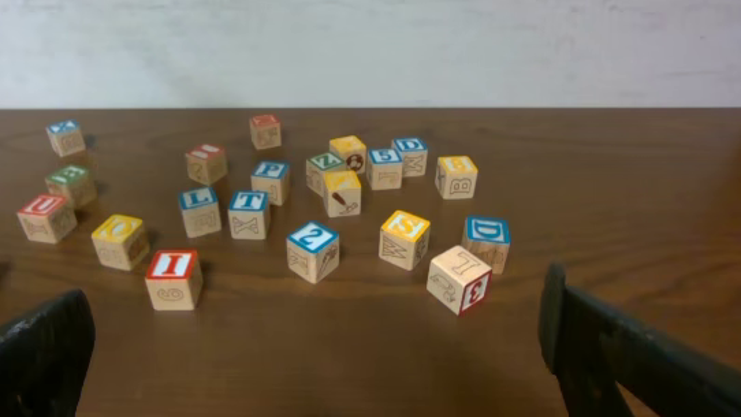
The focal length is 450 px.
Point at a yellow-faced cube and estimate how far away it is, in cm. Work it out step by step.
Position in the image: (120, 244)
Endpoints: (120, 215), (120, 268)
Size in pixels = 268 - 215 = 53 px
True size: about 4.2 cm
Distance from the camera = focal length * true size / size in pixels = 450 * 4.2 / 53 = 35.7 cm
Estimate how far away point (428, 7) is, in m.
0.557
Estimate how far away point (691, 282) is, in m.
0.333
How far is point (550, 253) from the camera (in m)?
0.362
